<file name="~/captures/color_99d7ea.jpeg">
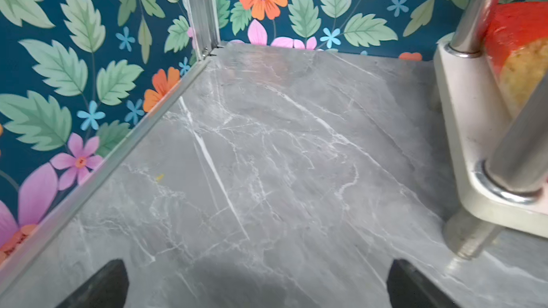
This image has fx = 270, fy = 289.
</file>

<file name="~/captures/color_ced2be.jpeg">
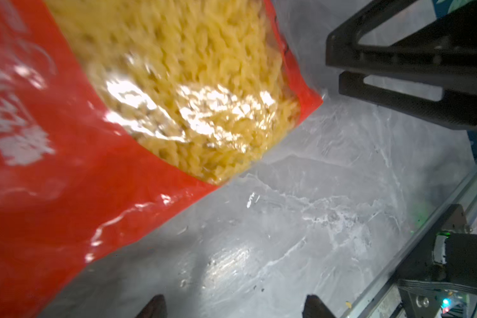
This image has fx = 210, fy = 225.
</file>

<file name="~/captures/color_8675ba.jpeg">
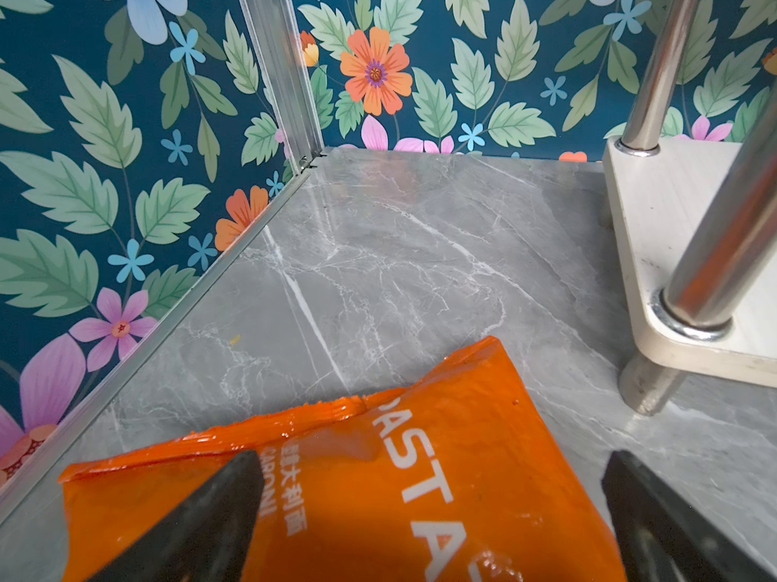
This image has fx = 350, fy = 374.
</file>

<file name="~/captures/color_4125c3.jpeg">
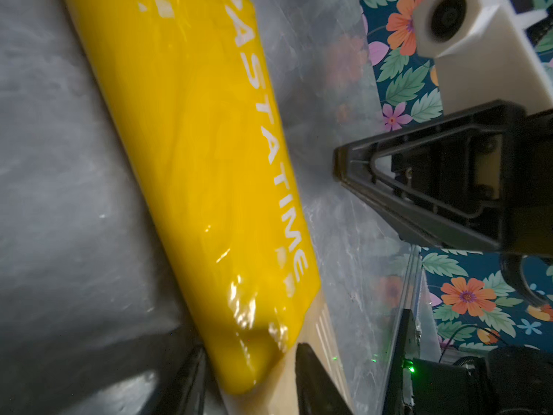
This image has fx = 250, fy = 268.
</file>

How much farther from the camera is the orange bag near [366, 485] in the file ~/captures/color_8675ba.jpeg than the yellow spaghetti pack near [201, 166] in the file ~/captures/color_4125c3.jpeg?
3.0 centimeters.
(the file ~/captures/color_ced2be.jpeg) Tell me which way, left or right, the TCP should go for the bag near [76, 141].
Left.
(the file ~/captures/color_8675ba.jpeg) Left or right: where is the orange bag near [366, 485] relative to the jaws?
Left.
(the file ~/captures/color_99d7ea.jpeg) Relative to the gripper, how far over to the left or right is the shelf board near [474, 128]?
Right: 14.8 centimeters.
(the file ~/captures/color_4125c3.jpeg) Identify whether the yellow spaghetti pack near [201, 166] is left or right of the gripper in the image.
Left.
